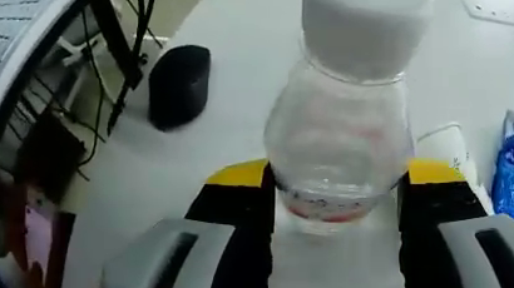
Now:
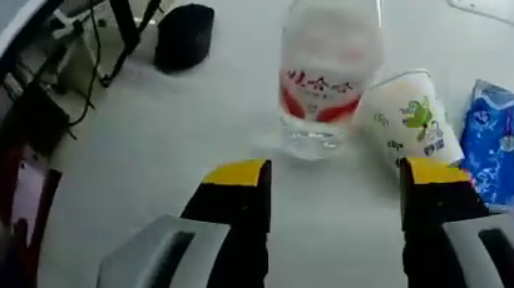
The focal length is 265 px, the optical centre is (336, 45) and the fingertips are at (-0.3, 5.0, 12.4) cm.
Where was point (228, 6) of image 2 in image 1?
[226, 43]
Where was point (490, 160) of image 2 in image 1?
out of view
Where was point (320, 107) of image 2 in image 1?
[323, 215]
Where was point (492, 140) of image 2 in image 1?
out of view
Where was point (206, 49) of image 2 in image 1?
[203, 98]
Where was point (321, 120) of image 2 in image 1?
[328, 221]
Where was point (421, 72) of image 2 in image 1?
[451, 126]
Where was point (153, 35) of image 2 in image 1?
[145, 86]
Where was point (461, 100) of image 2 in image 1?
[491, 134]
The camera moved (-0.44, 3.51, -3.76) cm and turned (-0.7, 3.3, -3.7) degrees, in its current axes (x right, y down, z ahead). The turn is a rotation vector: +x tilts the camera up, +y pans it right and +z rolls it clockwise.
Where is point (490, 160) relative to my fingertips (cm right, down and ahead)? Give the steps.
Same point in image 1: out of view, so can't triangulate
Estimated depth ≈ 19.5 cm
Right of the camera ≈ 14.1 cm
Down from the camera ≈ 10.5 cm
Offset = (right, down, depth) - fingertips = (14.1, 10.5, 19.5) - (-0.3, 5.0, 12.4) = (14.4, 5.5, 7.1) cm
Between the fingers? no
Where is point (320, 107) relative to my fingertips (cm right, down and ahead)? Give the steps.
Same point in image 1: (323, 215)
Lens distortion: too large to triangulate
Estimated depth ≈ 14.1 cm
Right of the camera = (x - centre x) * depth / focal length = (320 - 336) * 14.1 / 265 = -0.9 cm
Down from the camera = (y - centre y) * depth / focal length = (107 - 45) * 14.1 / 265 = 3.3 cm
Offset = (right, down, depth) - fingertips = (-0.9, 3.3, 14.1) - (-0.3, 5.0, 12.4) = (-0.6, -1.7, 1.7) cm
Between the fingers? no
